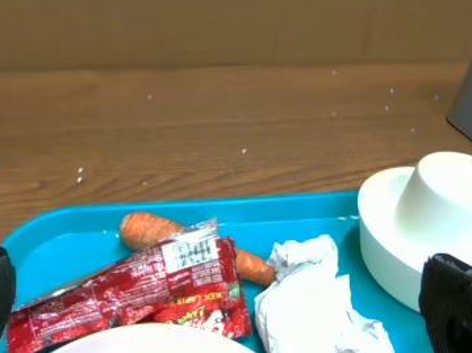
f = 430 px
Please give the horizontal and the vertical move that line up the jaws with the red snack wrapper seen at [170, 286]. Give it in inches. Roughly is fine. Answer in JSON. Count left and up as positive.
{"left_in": 1, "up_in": -5}
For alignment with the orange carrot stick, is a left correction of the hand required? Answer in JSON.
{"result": true}
